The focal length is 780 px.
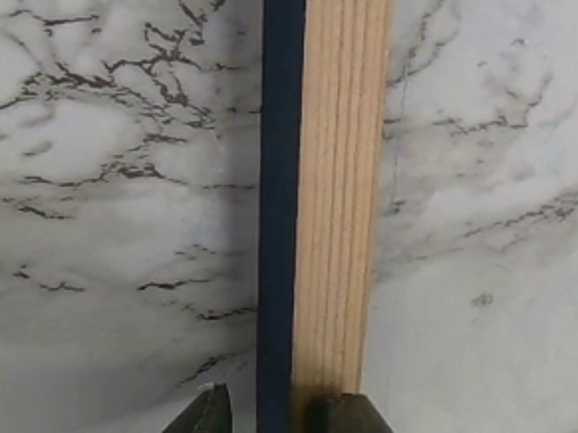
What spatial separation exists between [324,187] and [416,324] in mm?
53

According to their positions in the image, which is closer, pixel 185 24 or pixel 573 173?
pixel 185 24

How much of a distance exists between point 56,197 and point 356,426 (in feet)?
0.21

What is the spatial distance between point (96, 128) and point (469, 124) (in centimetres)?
7.5

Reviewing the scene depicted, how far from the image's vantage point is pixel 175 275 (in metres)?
0.15

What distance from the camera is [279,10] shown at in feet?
0.45

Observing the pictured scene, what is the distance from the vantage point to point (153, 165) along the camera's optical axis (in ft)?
0.46

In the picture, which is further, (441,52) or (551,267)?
(551,267)

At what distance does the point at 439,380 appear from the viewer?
182 mm

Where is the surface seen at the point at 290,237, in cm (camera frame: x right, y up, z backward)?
(0.0, -0.4, -13.8)

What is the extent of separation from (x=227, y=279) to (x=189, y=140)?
0.03 metres

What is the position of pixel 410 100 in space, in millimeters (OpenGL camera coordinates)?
(24, 22, -155)

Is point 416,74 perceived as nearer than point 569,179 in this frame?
Yes

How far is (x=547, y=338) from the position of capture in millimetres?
191

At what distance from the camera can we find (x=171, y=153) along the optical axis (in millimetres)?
140

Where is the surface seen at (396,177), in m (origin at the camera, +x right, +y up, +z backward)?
(0.022, 0.008, -0.159)

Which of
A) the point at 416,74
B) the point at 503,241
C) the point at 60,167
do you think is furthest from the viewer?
the point at 503,241

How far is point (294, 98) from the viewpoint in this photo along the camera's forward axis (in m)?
0.14

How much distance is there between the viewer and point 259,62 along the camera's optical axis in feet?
0.46

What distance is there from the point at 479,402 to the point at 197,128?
0.10 meters

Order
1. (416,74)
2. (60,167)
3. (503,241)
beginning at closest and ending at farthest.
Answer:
(60,167), (416,74), (503,241)

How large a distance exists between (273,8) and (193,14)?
1.3 centimetres

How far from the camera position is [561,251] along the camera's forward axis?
18.3 cm
